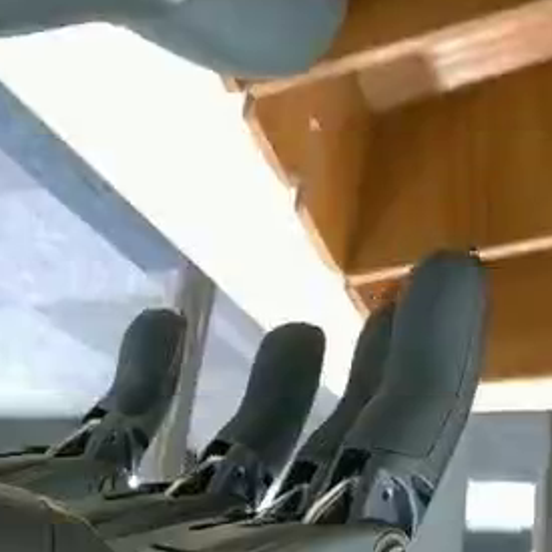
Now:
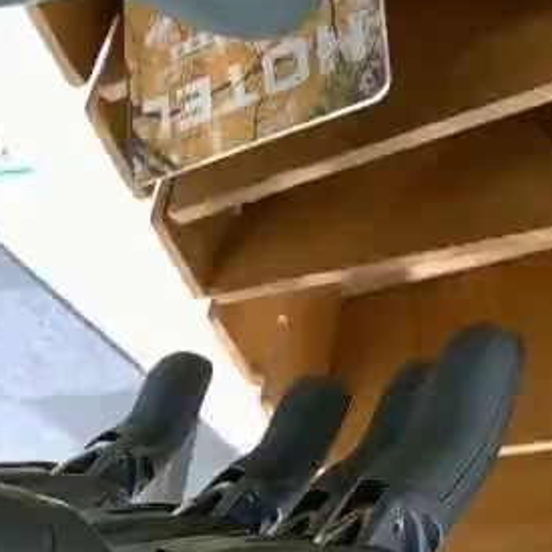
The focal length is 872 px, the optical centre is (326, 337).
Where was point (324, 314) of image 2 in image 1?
[354, 123]
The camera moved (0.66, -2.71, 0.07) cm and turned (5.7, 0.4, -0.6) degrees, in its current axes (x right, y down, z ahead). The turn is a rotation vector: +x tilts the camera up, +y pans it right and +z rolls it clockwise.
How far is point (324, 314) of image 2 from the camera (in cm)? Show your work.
Same point in image 1: (354, 123)
Lens distortion: small
Without the rotation = (354, 123) rotated by (-5.7, -0.4, 0.6) degrees = (349, 213)
Disparity in y = 213 - 314 = -101 px
Pixels from centre = 213 - 337 = -124 px
Depth = (focal length * move down - pixels from centre * move ahead) / disparity = (872 * (-2.71) - (-124) * 0.07) / (-101) = (-2363.12 - (-8.68)) / (-101) = -2354.44 / (-101) = 23.3 cm
